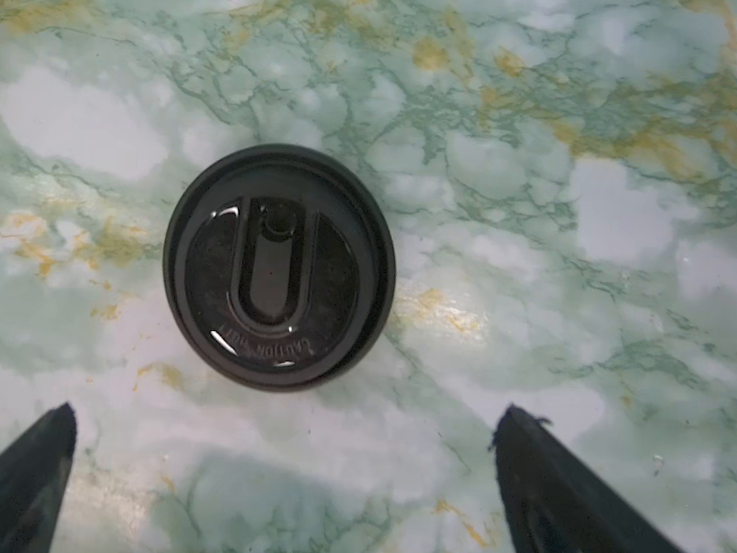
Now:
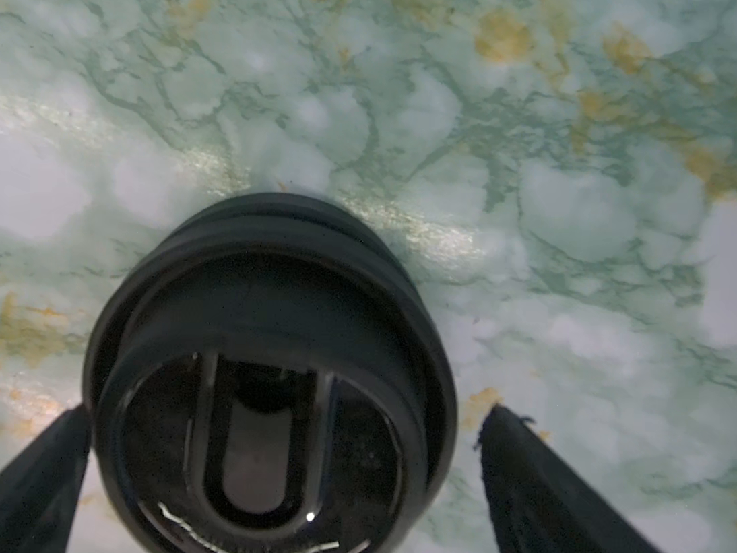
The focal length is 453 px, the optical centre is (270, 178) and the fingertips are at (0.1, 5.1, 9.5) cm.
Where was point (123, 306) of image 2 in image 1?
[191, 198]
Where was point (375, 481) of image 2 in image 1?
[341, 292]
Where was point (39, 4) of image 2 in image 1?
[145, 35]
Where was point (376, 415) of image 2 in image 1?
[342, 243]
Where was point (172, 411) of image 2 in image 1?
[220, 246]
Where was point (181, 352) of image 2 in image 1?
[229, 200]
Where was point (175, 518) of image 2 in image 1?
[216, 328]
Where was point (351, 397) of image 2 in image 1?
[327, 227]
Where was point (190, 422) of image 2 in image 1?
[231, 251]
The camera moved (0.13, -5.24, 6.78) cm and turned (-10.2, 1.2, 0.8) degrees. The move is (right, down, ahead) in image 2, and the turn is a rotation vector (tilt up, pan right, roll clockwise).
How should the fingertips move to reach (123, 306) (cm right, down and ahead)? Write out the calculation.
Match in image 1: (191, 198)
Lens distortion: small
With the camera's turn undone = (191, 198) rotated by (10.2, -1.2, -0.8) degrees = (180, 118)
Disparity in y = 118 - 306 = -188 px
Pixels from centre = 118 - 178 = -60 px
Depth = (focal length · move down - pixels from centre · move ahead) / disparity = (453 · (-5.24) - (-60) · 6.78) / (-188) = (-2373.72 - (-406.8)) / (-188) = -1966.92 / (-188) = 10.5 cm
Right of the camera = (x - centre x) · depth / focal length = (123 - 270) · 10.5 / 453 = -3.4 cm
Down from the camera = (y - centre y) · depth / focal length = (306 - 178) · 10.5 / 453 = 3.0 cm
From the fingertips = (right, down, depth) - fingertips = (-3.4, 3.0, 10.5) - (0.1, 5.1, 9.5) = (-3.5, -2.1, 1.0) cm
Between the fingers? no
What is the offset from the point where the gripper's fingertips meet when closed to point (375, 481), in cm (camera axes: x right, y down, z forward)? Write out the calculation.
Match in image 1: (341, 292)
Lens distortion: small
With the camera's turn undone = (341, 292) rotated by (10.2, -1.2, -0.8) degrees = (330, 208)
Disparity in y = 208 - 481 = -273 px
Pixels from centre = 208 - 178 = 30 px
Depth = (focal length · move down - pixels from centre · move ahead) / disparity = (453 · (-5.24) - 30 · 6.78) / (-273) = (-2373.72 - 203.4) / (-273) = -2577.12 / (-273) = 9.4 cm
Right of the camera ≈ 2.2 cm
Down from the camera ≈ 5.9 cm
From the fingertips = (right, down, depth) - fingertips = (2.2, 5.9, 9.4) - (0.1, 5.1, 9.5) = (2.1, 0.8, -0.1) cm
Between the fingers? maybe
